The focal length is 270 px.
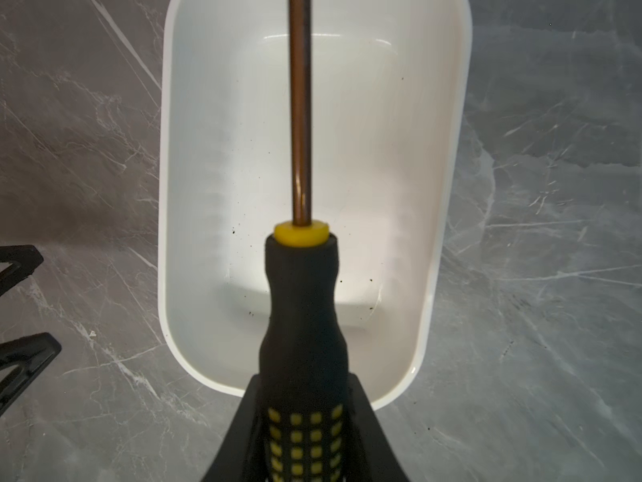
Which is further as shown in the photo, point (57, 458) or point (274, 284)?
point (57, 458)

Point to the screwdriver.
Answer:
(301, 317)

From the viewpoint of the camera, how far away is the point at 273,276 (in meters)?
0.071

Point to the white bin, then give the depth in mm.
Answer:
[222, 125], 207 mm

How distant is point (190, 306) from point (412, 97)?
21.0cm

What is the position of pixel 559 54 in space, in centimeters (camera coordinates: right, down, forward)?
(16.3, -11.9, 18.7)

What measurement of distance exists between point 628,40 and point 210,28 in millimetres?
277

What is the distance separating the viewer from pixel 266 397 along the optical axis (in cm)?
6.8

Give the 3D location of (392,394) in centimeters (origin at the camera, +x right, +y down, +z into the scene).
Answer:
(4.1, 8.3, 15.9)

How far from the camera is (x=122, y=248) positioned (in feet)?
0.802

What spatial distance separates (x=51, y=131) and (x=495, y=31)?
1.228ft

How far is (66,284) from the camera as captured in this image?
0.256 metres

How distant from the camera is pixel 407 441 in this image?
23.4 centimetres

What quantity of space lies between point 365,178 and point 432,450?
0.221m

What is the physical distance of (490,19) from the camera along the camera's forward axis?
7.44 inches

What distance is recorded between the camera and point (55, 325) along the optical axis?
0.262 meters

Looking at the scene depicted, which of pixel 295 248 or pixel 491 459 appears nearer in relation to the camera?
pixel 295 248

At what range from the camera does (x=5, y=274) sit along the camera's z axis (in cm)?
19.3
